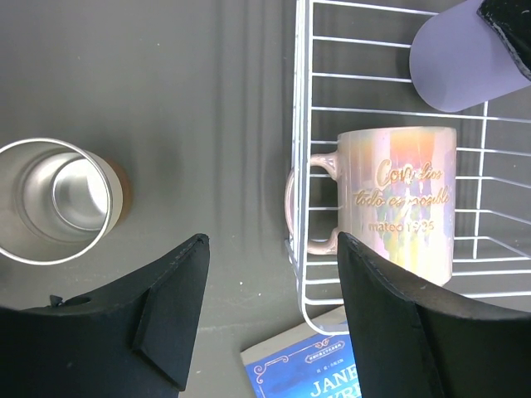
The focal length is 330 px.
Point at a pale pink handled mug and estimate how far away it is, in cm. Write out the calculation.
Pixel: (402, 198)
Endpoints: (336, 179), (453, 209)
Apparent size = sqrt((453 - 336)^2 + (209 - 179)^2) = 121 px
Real size ≈ 8.4 cm
Depth = focal length * real size / apparent size = 330 * 8.4 / 121 = 22.9 cm
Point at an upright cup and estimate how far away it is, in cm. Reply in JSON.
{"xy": [63, 198], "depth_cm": 27.1}
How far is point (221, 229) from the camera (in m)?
0.297
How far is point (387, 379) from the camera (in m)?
0.083
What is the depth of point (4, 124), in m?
0.259
